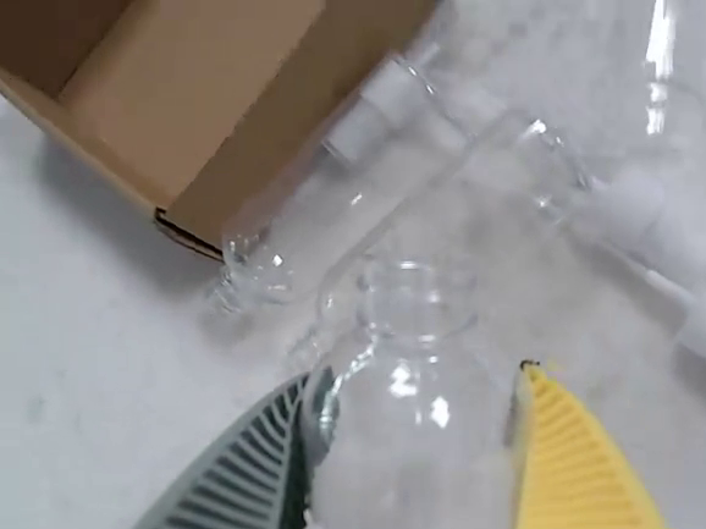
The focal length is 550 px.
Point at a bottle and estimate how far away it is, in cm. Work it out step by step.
Position in the image: (413, 439)
Edge pixels: (301, 422), (522, 422)
Apparent size = 522 − 301 = 221 px
Physical size ≈ 4.3 cm
Distance from the camera = focal length × physical size ÷ apparent size = 550 × 4.3 ÷ 221 = 10.7 cm
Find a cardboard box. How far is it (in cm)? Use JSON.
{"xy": [188, 98], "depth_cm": 26.7}
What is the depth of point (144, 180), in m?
0.247
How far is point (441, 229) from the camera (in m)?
0.206
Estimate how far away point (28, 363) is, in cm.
24.6
